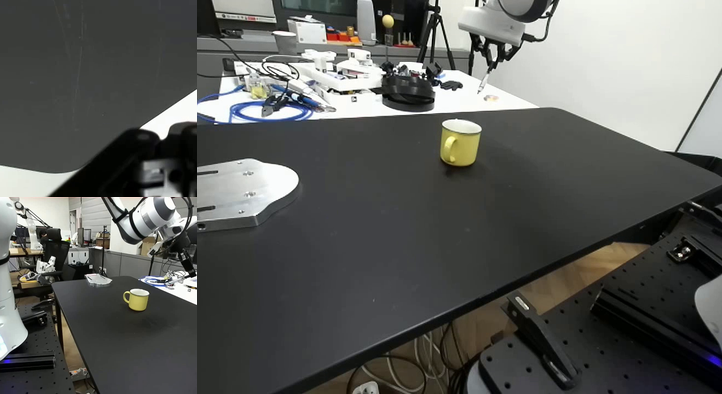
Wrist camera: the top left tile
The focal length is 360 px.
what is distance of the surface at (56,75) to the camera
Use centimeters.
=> 49.9 centimeters
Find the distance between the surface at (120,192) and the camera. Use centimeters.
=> 9.7 centimeters
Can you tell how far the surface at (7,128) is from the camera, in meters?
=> 0.629 meters
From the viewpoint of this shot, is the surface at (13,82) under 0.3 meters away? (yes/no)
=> No
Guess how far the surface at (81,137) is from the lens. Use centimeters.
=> 66.3 centimeters
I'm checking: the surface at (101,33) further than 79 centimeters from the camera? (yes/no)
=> No
